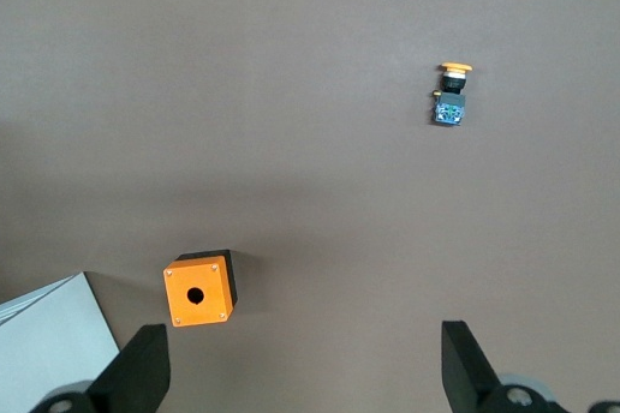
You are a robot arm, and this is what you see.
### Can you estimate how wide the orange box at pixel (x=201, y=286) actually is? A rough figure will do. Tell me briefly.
The breadth of the orange box at pixel (x=201, y=286) is about 9 cm.

